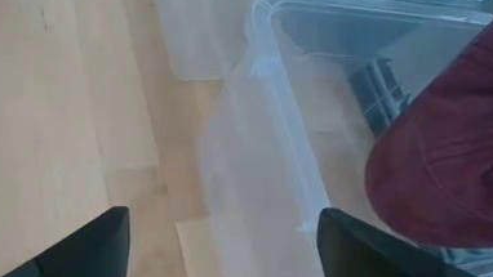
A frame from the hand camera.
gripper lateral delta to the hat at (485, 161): right 19 cm
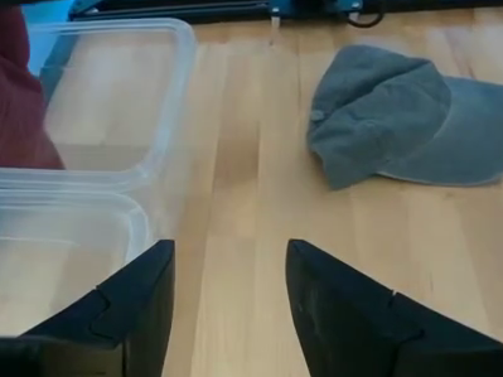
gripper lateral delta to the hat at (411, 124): right 19 cm
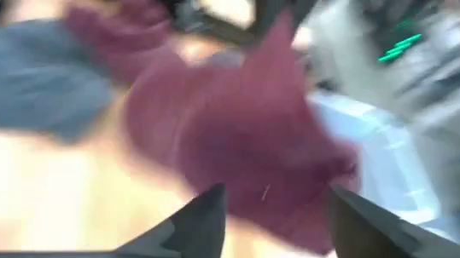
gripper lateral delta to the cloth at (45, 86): left 27 cm
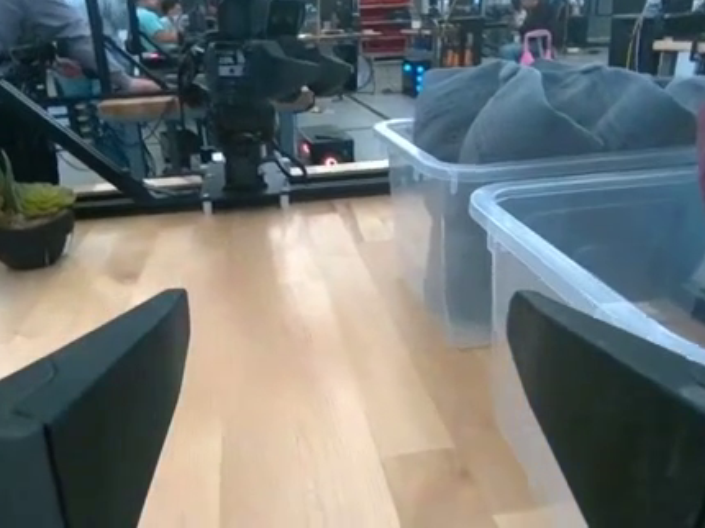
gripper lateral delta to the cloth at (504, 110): right 12 cm
